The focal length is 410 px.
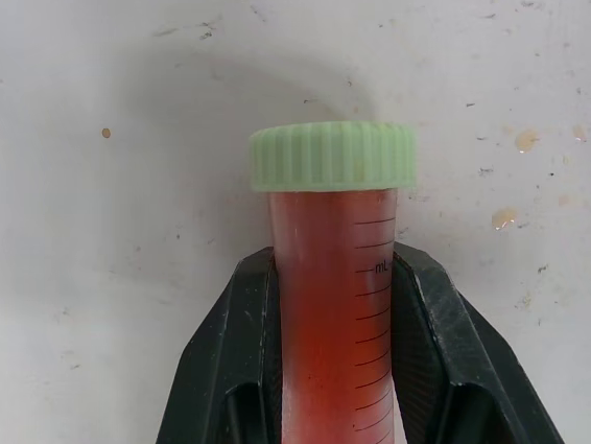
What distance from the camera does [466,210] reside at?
10.0cm

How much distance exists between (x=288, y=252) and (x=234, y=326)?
19 millimetres

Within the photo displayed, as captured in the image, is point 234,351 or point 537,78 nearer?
point 234,351

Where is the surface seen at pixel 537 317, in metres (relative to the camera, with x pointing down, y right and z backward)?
(0.024, 0.062, -0.104)

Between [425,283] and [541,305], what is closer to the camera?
[425,283]

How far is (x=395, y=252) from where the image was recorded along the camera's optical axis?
8.6cm

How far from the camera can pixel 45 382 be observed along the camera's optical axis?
0.115m

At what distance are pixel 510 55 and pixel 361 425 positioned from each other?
90mm

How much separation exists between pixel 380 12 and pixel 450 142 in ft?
0.113

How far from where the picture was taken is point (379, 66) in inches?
3.76

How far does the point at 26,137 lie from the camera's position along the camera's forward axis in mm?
102

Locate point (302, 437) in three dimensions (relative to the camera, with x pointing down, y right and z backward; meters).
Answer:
(0.047, 0.002, -0.088)

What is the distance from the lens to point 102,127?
0.099 m

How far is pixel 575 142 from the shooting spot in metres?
0.099

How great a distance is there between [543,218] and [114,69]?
11.0 cm

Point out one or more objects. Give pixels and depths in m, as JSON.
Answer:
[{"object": "pale green ribbed cap", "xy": [333, 159], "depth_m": 0.072}]

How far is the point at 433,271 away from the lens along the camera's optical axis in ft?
0.253

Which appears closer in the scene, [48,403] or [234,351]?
[234,351]
